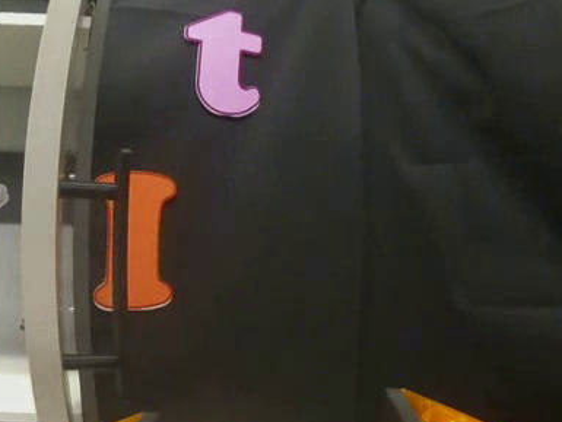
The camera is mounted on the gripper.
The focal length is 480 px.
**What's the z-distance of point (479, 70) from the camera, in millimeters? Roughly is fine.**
About 959 millimetres.

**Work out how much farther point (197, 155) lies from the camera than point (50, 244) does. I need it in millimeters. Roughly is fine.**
About 769 millimetres.

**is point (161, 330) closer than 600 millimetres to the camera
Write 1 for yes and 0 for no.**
0

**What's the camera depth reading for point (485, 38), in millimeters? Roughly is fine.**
About 946 millimetres.

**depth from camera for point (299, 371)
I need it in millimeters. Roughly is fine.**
About 1073 millimetres.

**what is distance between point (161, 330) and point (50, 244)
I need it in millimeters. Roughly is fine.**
About 797 millimetres.

